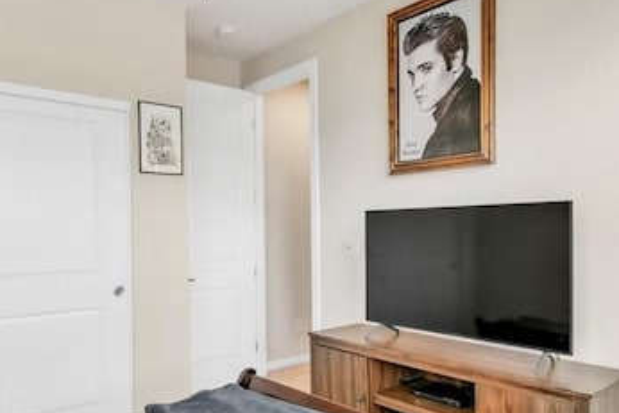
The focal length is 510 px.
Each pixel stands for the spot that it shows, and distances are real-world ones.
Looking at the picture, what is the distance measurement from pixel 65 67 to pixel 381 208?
2.01 metres

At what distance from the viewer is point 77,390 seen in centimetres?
279

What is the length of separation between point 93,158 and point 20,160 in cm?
39

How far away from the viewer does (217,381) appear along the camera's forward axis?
3.78 meters

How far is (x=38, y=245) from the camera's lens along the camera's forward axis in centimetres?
271

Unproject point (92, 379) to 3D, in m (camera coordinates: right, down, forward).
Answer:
(-1.26, 1.00, 2.85)

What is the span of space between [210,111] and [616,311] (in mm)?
2878

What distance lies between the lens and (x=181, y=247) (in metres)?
3.29

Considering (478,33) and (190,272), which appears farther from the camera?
(190,272)

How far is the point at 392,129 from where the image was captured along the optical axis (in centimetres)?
314

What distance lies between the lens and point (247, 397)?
6.02 ft

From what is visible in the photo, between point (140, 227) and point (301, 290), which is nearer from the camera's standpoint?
point (140, 227)

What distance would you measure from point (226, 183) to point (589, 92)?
2.46 metres

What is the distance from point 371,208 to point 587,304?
1.36 meters

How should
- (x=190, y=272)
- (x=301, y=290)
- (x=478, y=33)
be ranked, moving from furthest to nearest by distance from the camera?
(x=301, y=290)
(x=190, y=272)
(x=478, y=33)

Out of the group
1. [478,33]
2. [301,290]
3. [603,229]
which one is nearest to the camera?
[603,229]

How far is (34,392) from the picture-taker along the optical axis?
8.71ft

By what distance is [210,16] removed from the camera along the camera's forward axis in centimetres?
355

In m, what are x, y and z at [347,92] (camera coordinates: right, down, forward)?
(0.24, -0.75, 3.49)

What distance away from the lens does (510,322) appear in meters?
2.33

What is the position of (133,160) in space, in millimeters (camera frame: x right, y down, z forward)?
(-1079, -276, 3108)

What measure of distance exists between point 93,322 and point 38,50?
5.05ft

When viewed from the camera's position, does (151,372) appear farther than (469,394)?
Yes
